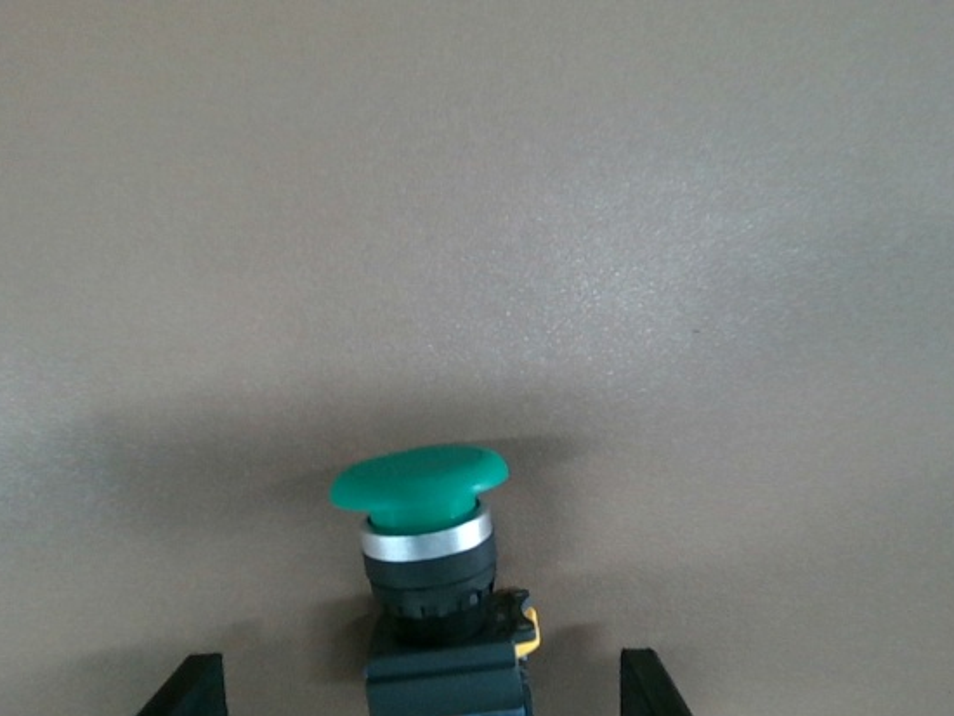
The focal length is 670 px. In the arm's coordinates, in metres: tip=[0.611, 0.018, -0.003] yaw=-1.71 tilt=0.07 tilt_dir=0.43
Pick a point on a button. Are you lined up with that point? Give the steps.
Button: at (429, 592)
Where the gripper would land: (422, 663)
Offset right in the picture ~ 0.004 m
Offset up in the picture ~ 0.024 m
Picture right, in the arm's axes = (cos(yaw), sin(yaw)) = (cos(-1.71), sin(-1.71)) = (-0.139, -0.990)
Picture up, in the arm's axes = (-sin(yaw), cos(yaw)) = (0.990, -0.139)
Move = offset right * picture right + offset up * picture up = 0.004 * (-0.139, -0.990) + 0.024 * (0.990, -0.139) = (0.023, -0.007) m
Goal = tip + move = (0.611, 0.018) + (0.023, -0.007) = (0.634, 0.011) m
Length of the move = sqrt(0.023**2 + (-0.007)**2) = 0.024 m
Lined up (within 0.02 m)? 0.024 >= 0.02, so no
